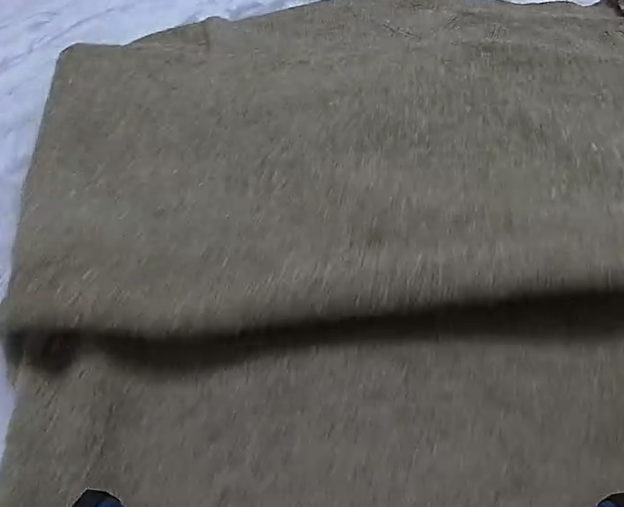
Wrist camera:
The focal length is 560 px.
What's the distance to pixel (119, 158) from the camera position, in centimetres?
Approximately 17.7 centimetres.

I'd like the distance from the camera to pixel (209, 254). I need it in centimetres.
Looks like 13.0 centimetres.

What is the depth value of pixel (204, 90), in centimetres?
About 20.3 centimetres.

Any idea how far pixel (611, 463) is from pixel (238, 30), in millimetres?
Approximately 228 millimetres.

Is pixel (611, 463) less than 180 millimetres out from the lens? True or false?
true

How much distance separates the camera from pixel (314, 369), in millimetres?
Looks like 116 millimetres.

